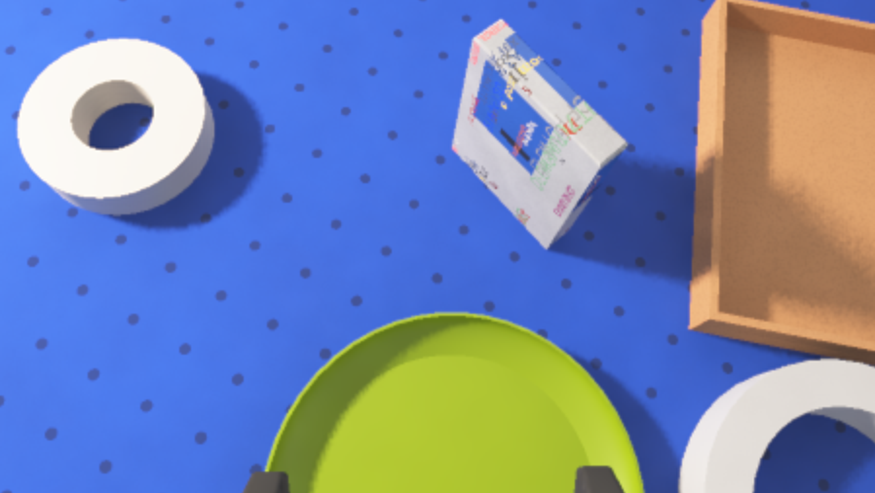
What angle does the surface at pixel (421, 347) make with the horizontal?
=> 26°
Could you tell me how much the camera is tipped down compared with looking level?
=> 72°
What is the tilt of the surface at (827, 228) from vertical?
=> 90°
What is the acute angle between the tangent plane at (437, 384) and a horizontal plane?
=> 0°
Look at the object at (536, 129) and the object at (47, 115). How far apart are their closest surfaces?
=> 10.1cm
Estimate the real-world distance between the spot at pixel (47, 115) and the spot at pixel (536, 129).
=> 19.3cm
